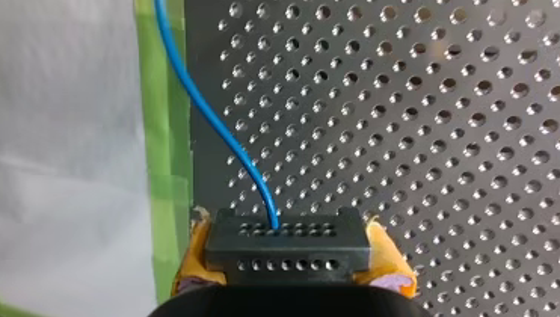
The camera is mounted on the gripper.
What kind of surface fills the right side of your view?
It is a grey metallic-looking panel covered with rows of small holes.
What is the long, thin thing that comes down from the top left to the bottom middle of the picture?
It is a blue wire or cable.
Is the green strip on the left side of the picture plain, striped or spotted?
Plain
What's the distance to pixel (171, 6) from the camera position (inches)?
12.7
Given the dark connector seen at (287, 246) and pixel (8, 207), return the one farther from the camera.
pixel (8, 207)
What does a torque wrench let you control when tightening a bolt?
How much turning force is applied
